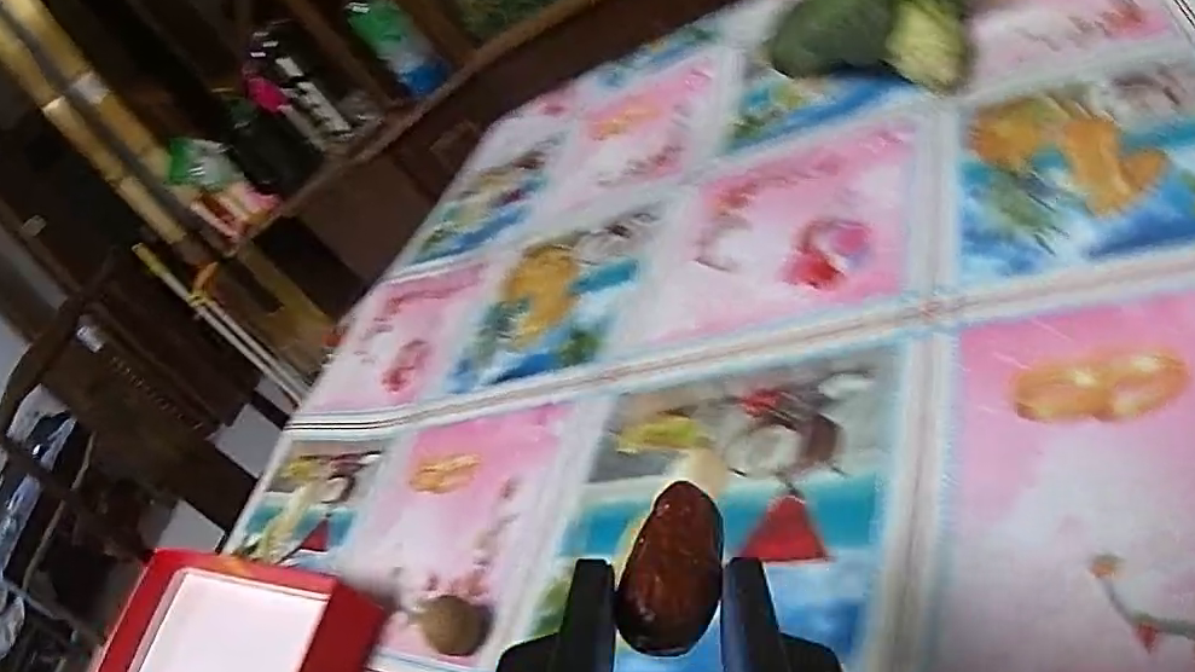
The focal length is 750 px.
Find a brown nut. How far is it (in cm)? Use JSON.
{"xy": [672, 579], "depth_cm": 11.7}
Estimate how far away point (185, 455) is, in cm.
110.9
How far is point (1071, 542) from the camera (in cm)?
16.5
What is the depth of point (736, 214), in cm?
35.4
